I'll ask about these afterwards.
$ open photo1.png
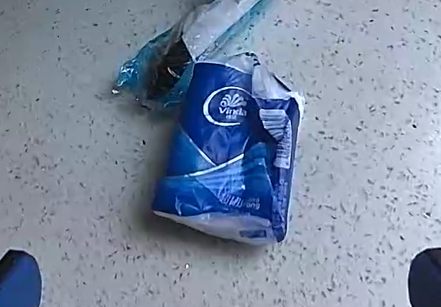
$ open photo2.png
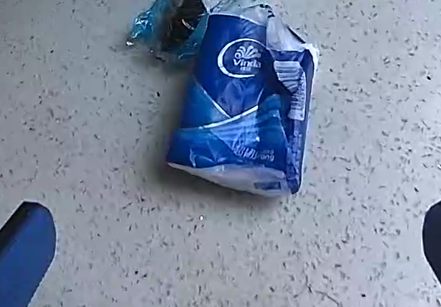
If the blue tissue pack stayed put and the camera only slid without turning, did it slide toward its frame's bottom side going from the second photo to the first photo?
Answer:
No.
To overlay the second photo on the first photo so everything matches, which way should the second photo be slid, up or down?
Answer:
Down.
